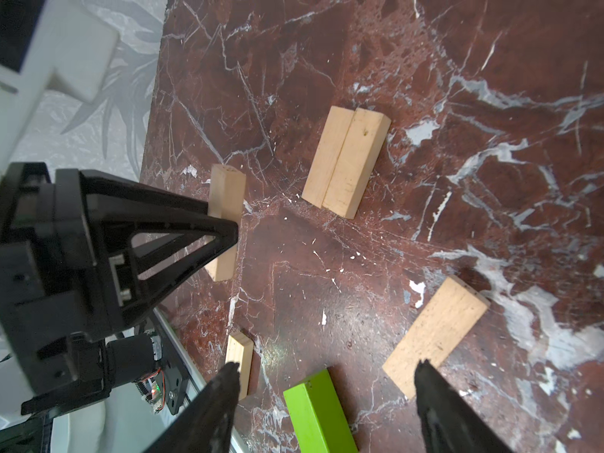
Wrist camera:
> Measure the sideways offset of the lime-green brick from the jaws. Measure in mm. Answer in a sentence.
Centering the tool tip on the lime-green brick calls for a sideways translation of 8 millimetres to the left.
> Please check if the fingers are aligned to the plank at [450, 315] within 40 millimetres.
no
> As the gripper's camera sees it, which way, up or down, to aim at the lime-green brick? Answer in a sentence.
To point straight at the lime-green brick, the robot's hand shifts in its camera picture down.
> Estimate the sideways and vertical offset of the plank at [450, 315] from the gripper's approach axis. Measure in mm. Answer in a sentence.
Aligning the claw with the plank at [450, 315] in the gripper's own frame takes 76 millimetres to the right and 23 millimetres down.
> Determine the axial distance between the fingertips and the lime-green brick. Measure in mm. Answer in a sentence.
Along where the gripper points, the separation between its tips and the lime-green brick is 59 millimetres.
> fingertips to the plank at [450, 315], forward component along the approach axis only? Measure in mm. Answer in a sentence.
Ignoring sideways offset, the plank at [450, 315] is ahead of the fingertips along the gripper's axis by 50 millimetres.
